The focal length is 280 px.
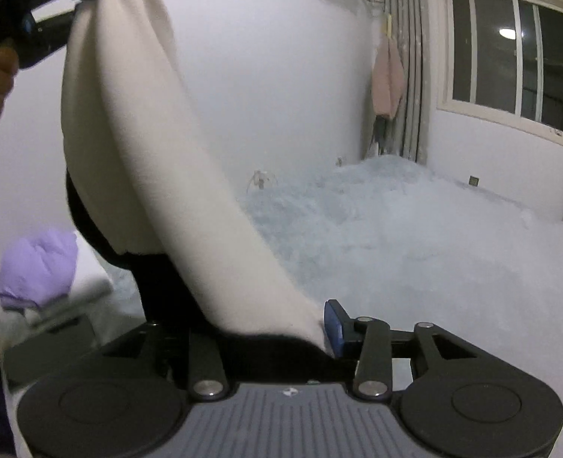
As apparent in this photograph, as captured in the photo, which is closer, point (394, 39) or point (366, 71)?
point (394, 39)

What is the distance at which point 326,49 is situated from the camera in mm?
1777

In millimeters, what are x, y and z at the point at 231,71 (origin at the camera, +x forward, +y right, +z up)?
(1326, -274, 846)

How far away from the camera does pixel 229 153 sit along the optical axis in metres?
1.510

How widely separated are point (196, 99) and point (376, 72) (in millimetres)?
1579

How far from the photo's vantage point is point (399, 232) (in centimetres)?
59.4

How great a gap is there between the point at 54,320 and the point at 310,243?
1.488 feet

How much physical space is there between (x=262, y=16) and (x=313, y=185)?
3.984 ft

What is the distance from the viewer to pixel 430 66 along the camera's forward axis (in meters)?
1.960

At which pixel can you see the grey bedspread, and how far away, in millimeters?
(418, 241), 557 millimeters

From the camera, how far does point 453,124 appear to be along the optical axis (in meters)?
2.035

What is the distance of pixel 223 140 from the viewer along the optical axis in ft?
4.773

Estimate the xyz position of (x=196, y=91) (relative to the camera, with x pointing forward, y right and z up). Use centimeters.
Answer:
(123.5, -42.3, 68.2)

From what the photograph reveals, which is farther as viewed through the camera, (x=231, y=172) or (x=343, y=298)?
(x=231, y=172)

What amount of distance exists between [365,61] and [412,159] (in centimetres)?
101.5

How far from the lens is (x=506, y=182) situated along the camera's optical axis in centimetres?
182.4

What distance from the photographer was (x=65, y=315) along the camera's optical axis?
0.289 m
